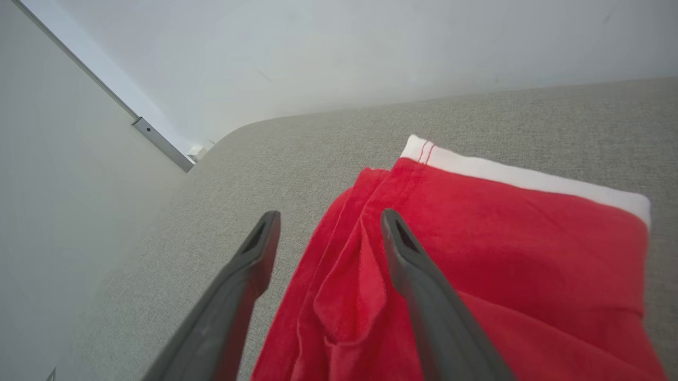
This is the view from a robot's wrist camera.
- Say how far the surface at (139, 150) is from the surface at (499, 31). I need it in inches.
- approx. 37.9 in
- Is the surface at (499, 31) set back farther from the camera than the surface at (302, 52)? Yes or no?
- no
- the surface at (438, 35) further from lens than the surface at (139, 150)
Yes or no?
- no
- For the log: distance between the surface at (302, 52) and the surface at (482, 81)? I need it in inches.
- approx. 10.2 in
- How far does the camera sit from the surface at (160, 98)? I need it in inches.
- approx. 24.4 in
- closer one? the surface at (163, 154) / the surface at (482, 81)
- the surface at (482, 81)
